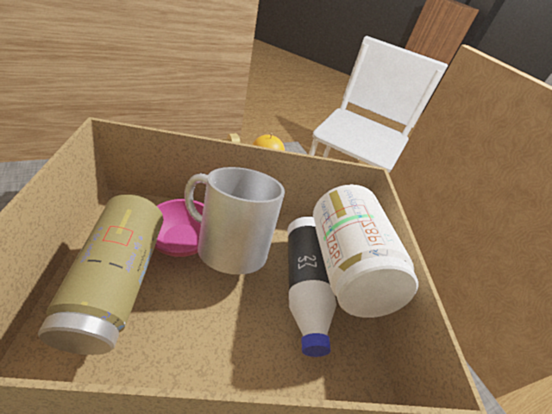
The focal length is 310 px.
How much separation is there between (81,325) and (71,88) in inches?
28.21

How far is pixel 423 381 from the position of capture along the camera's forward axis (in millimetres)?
290

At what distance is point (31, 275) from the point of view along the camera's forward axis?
314 mm

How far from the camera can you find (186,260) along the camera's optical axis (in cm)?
40.4

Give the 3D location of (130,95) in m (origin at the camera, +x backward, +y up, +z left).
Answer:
(-0.810, 0.293, 0.382)

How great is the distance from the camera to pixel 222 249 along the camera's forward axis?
329mm

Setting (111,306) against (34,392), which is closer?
(34,392)

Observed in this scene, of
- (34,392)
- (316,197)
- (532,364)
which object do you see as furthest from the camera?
(532,364)

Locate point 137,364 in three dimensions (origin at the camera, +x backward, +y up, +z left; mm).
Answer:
(-308, -157, 138)

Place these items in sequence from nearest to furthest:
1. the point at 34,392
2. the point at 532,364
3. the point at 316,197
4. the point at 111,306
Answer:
the point at 34,392 → the point at 111,306 → the point at 316,197 → the point at 532,364

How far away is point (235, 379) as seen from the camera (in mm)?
315

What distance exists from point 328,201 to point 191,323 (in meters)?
0.21

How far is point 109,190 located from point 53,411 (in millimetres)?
311

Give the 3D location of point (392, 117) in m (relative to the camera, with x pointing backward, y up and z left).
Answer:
(-1.703, 0.493, -0.645)

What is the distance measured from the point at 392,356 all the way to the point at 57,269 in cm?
39.8

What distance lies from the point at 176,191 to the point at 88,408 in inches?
11.88

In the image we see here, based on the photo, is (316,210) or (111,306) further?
(316,210)

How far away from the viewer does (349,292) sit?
29.1 centimetres

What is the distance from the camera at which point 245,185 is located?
0.38 m

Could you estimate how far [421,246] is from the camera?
862 millimetres

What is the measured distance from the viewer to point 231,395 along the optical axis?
20.2 centimetres

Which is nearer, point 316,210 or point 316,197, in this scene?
point 316,210

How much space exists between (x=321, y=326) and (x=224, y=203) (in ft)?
0.55
